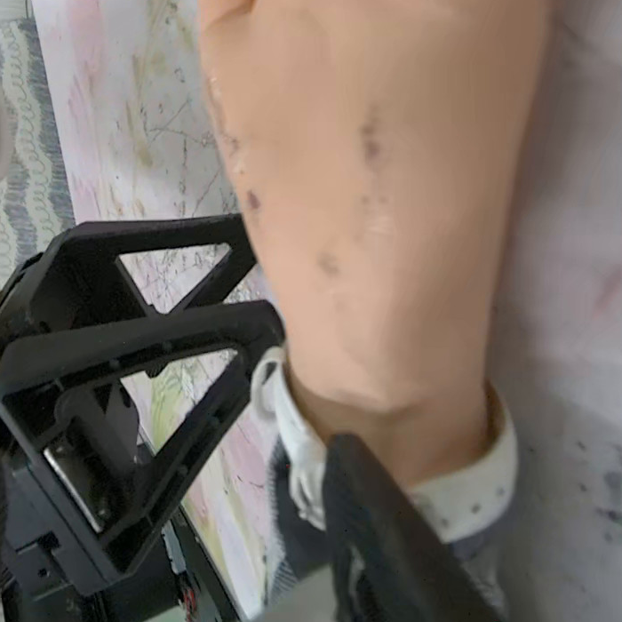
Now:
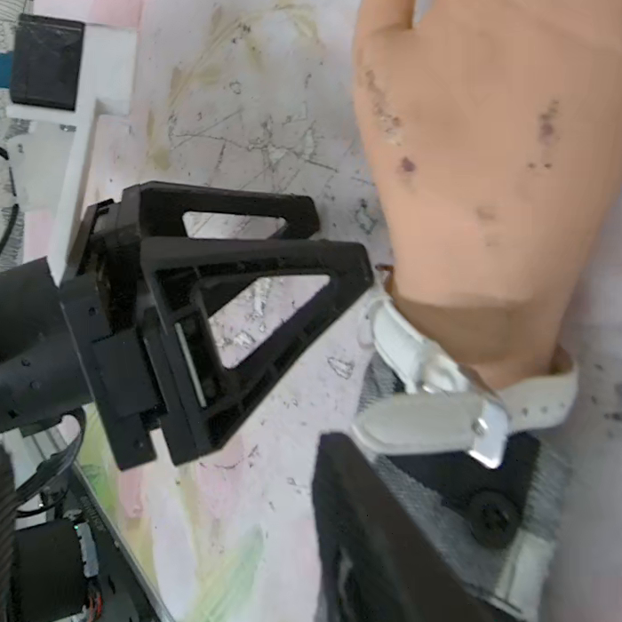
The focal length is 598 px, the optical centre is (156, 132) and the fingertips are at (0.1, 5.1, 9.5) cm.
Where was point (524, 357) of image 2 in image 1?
[436, 442]
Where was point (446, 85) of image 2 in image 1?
[275, 91]
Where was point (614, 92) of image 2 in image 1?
[445, 80]
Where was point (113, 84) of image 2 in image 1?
out of view
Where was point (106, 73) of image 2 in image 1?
out of view
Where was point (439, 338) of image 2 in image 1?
[328, 430]
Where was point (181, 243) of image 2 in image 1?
[47, 348]
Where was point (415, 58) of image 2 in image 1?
[246, 55]
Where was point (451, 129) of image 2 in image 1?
[285, 151]
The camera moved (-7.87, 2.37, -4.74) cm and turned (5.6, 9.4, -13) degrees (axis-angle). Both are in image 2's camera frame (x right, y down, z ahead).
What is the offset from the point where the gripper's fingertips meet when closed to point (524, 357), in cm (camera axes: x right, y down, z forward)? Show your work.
Same point in image 1: (436, 442)
Lens distortion: small
Without the rotation = (436, 442) rotated by (-5.6, -9.4, 13) degrees = (256, 547)
Parallax in x = 256 - 524 = -268 px
Pixels from centre = 256 - 156 = 100 px
Depth = (focal length · move right - pixels from centre · move ahead) / parallax = (598 · (-7.87) - 100 · (-4.74)) / (-268) = (-4706.26 - (-474)) / (-268) = -4232.26 / (-268) = 15.8 cm
Right of the camera ≈ 9.7 cm
Down from the camera ≈ 5.6 cm
Offset = (right, down, depth) - fingertips = (9.7, 5.6, 15.8) - (0.1, 5.1, 9.5) = (9.6, 0.5, 6.3) cm
Between the fingers? no
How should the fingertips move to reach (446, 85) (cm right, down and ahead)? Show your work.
Same point in image 1: (275, 91)
Lens distortion: small
Without the rotation = (275, 91) rotated by (-5.6, -9.4, 13) degrees = (176, 166)
Parallax in x = 176 - 446 = -270 px
Pixels from centre = 176 - 156 = 20 px
Depth = (focal length · move right - pixels from centre · move ahead) / parallax = (598 · (-7.87) - 20 · (-4.74)) / (-270) = (-4706.26 - (-94.8)) / (-270) = -4611.46 / (-270) = 17.1 cm
Right of the camera = (x - centre x) · depth / focal length = (446 - 156) · 17.1 / 598 = 8.3 cm
Down from the camera = (y - centre y) · depth / focal length = (85 - 132) · 17.1 / 598 = -1.3 cm
Offset = (right, down, depth) - fingertips = (8.3, -1.3, 17.1) - (0.1, 5.1, 9.5) = (8.2, -6.4, 7.6) cm
Between the fingers? no
